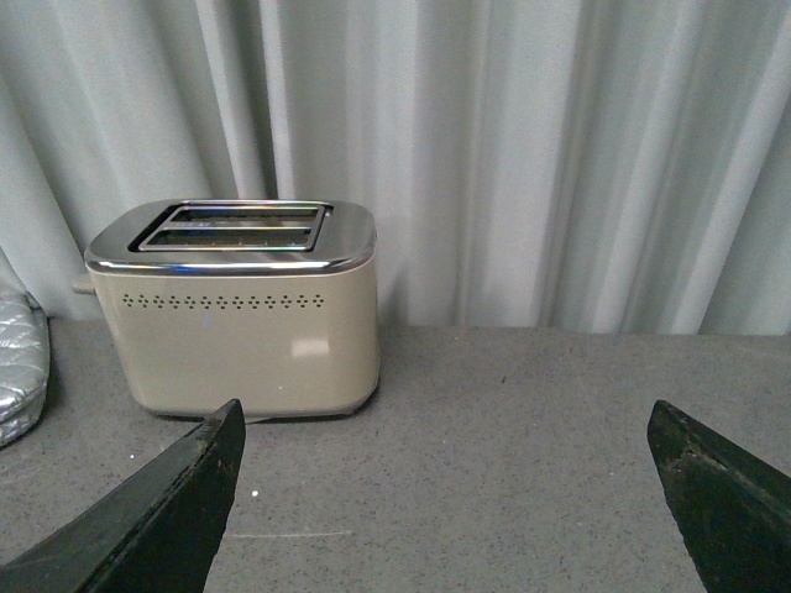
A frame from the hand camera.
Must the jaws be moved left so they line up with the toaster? yes
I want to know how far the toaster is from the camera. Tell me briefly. Approximately 40.6 centimeters.
